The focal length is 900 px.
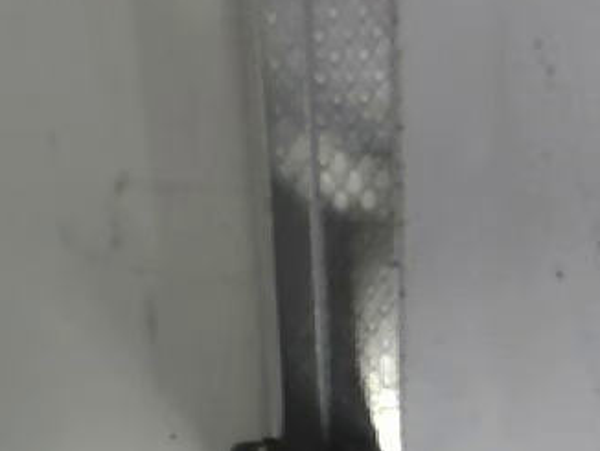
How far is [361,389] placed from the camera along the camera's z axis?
0.390ft

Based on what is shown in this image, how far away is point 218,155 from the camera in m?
0.11

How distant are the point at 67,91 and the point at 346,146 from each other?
3.5 cm

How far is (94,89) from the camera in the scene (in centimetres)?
11.1

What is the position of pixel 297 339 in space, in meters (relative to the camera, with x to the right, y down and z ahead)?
(0.000, 0.015, 0.117)

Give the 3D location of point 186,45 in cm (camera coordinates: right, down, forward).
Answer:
(-1.4, -2.2, 11.0)

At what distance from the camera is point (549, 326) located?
4.70 inches

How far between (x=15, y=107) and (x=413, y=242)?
0.05 meters

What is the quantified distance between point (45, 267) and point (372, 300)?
0.138ft

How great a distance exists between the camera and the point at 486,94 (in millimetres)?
112

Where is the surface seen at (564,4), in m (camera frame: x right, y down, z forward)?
(0.032, -0.027, 0.113)

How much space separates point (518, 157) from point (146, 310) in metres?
0.05

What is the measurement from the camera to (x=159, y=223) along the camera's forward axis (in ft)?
0.38

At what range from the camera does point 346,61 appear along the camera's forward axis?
108 millimetres

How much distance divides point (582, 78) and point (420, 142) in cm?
2.2

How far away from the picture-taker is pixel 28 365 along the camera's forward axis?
117 mm

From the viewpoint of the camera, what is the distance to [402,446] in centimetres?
12.2
